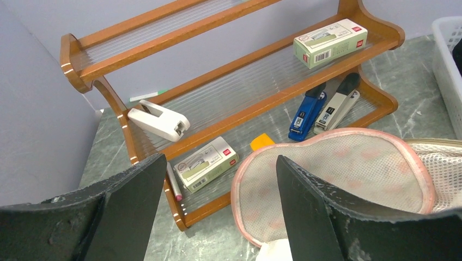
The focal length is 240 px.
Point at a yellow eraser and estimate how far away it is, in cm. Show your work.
Location: (262, 141)
Opposite edges: (250, 145), (270, 138)
Span in the image = √((270 - 250)² + (145 - 138)²) = 21 px
True span ≈ 4.3 cm
Distance = focal length · true span / span in the image = 240 · 4.3 / 21 = 49.1 cm
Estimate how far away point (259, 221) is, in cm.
40.5
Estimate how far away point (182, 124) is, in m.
0.35
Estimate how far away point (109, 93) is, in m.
0.35
